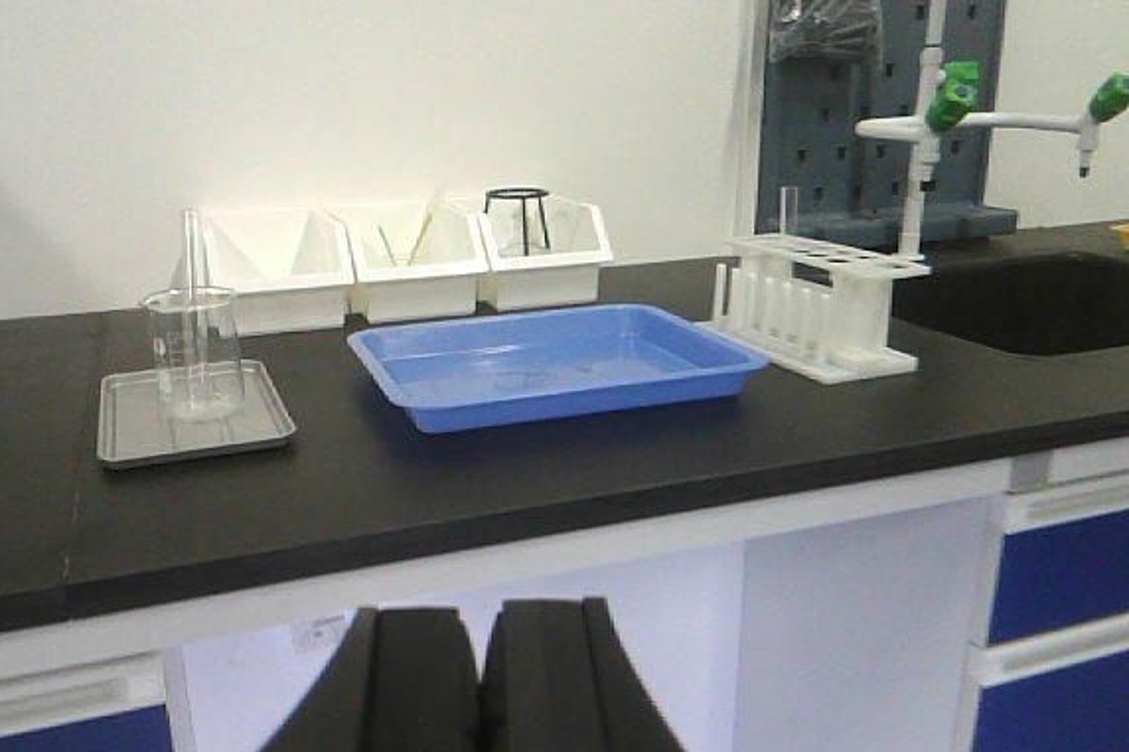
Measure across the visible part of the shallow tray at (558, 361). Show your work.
Actual size: about 32.6 cm
Edge pixels: (378, 383), (731, 341)
Size in pixels = sqrt((731 - 378)^2 + (383 - 341)^2) = 355 px
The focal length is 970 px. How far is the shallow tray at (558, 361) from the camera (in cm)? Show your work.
Depth = focal length * actual size / size in pixels = 970 * 32.6 / 355 = 89.1 cm
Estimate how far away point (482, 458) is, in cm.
72.1
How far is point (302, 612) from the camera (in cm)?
62.3
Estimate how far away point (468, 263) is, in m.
1.13
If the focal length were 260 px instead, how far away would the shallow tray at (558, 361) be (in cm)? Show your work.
Depth = focal length * actual size / size in pixels = 260 * 32.6 / 355 = 23.9 cm
